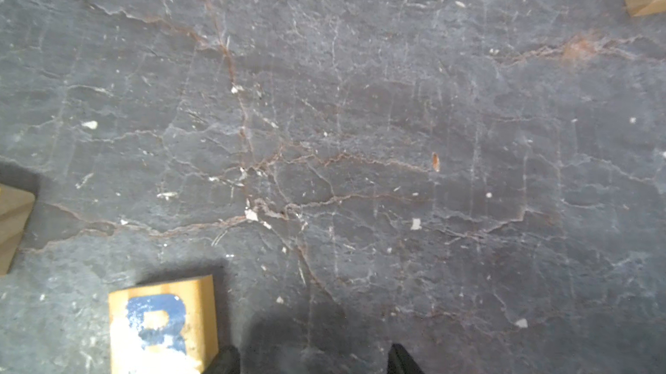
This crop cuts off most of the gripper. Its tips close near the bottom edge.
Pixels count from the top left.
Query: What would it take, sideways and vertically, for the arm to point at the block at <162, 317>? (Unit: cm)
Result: left: 5.0 cm, then up: 1.6 cm
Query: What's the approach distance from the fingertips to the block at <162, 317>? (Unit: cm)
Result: 0.5 cm
